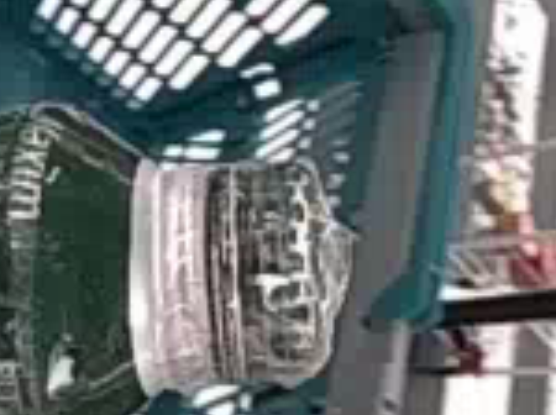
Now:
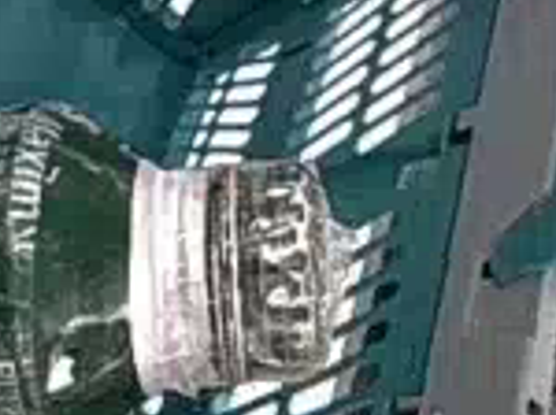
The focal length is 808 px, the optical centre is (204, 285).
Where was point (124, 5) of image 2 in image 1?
[98, 92]
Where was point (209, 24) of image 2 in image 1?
[165, 108]
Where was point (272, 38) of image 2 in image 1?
[215, 129]
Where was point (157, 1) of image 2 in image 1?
[125, 91]
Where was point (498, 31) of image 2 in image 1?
[374, 161]
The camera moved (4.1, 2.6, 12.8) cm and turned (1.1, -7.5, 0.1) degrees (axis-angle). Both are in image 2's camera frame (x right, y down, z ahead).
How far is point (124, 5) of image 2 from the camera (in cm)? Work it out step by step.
Same point in image 1: (98, 92)
Lens distortion: small
Corrected for the turn = (98, 92) rotated by (-1.1, 7.5, -0.1) degrees = (204, 110)
Shift in y = 110 - 5 = 105 px
Pixels from centre = 110 - 285 = -175 px
Depth = (focal length * move down - pixels from centre * move ahead) / shift = (808 * 2.6 - (-175) * 12.8) / 105 = (2100.8 - (-2240)) / 105 = 4340.8 / 105 = 41.3 cm
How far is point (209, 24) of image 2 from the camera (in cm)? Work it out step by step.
Same point in image 1: (165, 108)
Lens distortion: small
Corrected for the turn = (165, 108) rotated by (-1.1, 7.5, -0.1) degrees = (271, 124)
Shift in y = 124 - 24 = 100 px
Pixels from centre = 124 - 285 = -161 px
Depth = (focal length * move down - pixels from centre * move ahead) / shift = (808 * 2.6 - (-161) * 12.8) / 100 = (2100.8 - (-2060.8)) / 100 = 4161.6 / 100 = 41.6 cm
